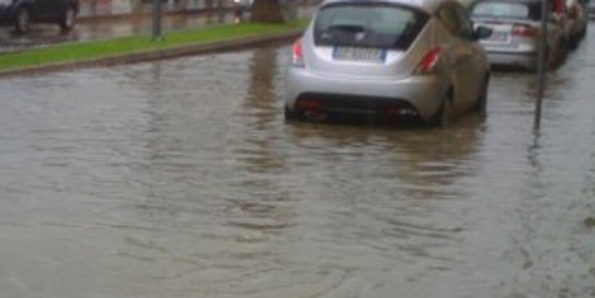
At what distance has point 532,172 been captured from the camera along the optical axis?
10345mm

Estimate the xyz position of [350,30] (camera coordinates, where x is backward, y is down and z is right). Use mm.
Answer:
(-12460, -1339, 599)

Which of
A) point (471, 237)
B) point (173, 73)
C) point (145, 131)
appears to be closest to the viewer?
point (471, 237)

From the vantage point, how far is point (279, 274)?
6640mm

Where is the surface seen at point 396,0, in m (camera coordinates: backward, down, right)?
(-12.71, -1.71, 1.15)

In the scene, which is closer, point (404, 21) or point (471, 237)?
point (471, 237)

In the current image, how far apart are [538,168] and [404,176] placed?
4.70 feet

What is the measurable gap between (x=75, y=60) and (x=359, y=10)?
799cm

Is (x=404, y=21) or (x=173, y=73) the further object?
(x=173, y=73)

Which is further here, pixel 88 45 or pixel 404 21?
pixel 88 45

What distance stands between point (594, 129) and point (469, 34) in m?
2.02

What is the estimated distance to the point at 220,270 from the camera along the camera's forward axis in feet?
21.9

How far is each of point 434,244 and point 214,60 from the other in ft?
49.9

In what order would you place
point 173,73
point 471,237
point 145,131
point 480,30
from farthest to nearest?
point 173,73 > point 480,30 > point 145,131 > point 471,237

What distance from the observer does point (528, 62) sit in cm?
2032

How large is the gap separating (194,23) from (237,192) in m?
27.2

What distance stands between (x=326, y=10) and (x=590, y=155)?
3390mm

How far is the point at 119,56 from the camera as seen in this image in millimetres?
20414

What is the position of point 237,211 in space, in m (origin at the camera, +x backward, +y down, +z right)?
(-8.28, 0.47, -0.46)

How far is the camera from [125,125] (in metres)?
12.5

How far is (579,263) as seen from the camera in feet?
23.4

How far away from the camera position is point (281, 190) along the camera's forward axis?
9.11 meters

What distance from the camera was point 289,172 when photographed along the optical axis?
9926 millimetres
